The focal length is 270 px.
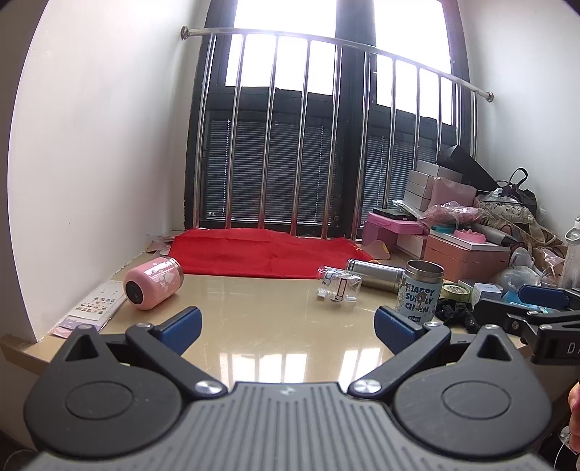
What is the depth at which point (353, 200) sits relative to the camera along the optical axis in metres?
1.11

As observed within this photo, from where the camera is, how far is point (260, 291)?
591mm

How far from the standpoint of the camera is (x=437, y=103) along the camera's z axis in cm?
101.4

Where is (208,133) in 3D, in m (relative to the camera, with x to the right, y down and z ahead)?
(-0.336, -0.452, 1.022)

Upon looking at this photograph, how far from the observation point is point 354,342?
16.38 inches

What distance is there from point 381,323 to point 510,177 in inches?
51.39

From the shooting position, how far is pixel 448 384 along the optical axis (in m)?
0.05

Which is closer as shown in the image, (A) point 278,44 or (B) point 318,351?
(B) point 318,351

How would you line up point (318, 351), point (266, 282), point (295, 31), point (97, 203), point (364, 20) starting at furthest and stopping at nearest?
1. point (364, 20)
2. point (295, 31)
3. point (266, 282)
4. point (97, 203)
5. point (318, 351)

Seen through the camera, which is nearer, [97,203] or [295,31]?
[97,203]

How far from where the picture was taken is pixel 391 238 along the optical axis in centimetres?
97.8

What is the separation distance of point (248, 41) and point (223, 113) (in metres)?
0.35

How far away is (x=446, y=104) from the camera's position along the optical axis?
3.540 feet

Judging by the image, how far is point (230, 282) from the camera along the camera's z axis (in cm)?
62.7

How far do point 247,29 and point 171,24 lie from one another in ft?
1.02

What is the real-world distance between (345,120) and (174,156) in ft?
2.40

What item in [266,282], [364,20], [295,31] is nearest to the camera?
[266,282]

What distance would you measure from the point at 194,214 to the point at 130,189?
1.196 ft

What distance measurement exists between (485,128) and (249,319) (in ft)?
4.92

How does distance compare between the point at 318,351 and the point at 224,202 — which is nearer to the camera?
the point at 318,351

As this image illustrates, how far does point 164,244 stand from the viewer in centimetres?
84.0

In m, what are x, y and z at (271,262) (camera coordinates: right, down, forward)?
(-0.051, 0.055, 0.757)

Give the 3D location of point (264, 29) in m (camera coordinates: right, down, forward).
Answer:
(-0.103, -0.859, 0.836)
